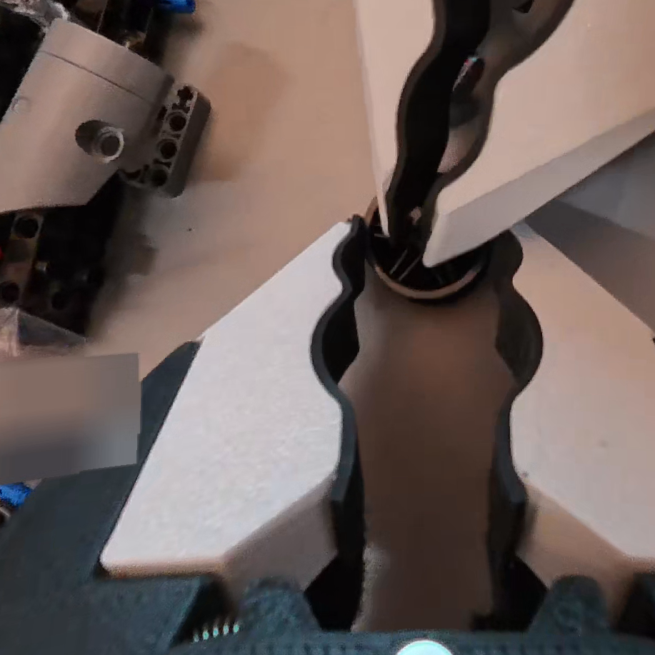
<question>How much distance separates the camera from the surface at (138,551)? Report lengths in cm.</question>
<answer>7.0 cm</answer>
<question>What's the distance from my viewpoint to the surface at (88,138)? Report lengths in cm.</question>
<answer>13.2 cm</answer>
<question>Out of the surface at (82,141) and the surface at (178,576), which is closer in?</question>
<answer>the surface at (178,576)</answer>
<question>Is the surface at (311,586) more remote from the camera than the surface at (551,536)? (Y/N)</question>
<answer>Y</answer>
<question>How much distance separates the camera from the surface at (77,568)? Report lengths in cm.</question>
<answer>7.0 cm</answer>
<question>In the actual world, the surface at (551,536) is how far from the surface at (88,138)? Report lengths in cm.</question>
<answer>12.0 cm</answer>
